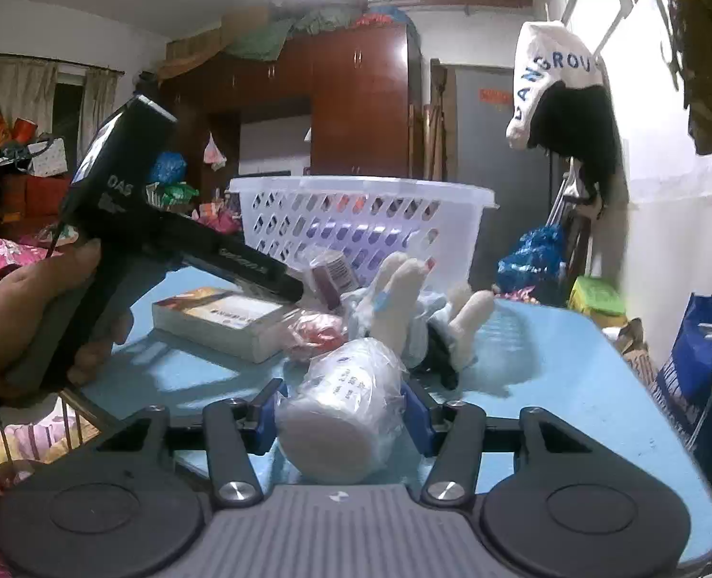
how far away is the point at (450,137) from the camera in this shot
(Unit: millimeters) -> 2561 millimeters.
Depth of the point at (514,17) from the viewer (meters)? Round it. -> 2.22 meters.
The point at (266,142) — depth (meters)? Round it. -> 3.20 meters.
